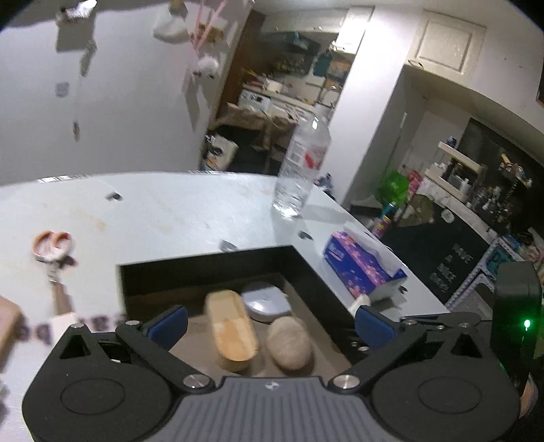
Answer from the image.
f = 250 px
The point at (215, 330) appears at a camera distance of 22.7 cm.
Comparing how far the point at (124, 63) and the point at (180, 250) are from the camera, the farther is the point at (124, 63).
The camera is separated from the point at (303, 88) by 249.5 cm.
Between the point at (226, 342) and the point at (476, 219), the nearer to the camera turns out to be the point at (226, 342).
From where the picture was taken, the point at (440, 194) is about 124.9 cm away.
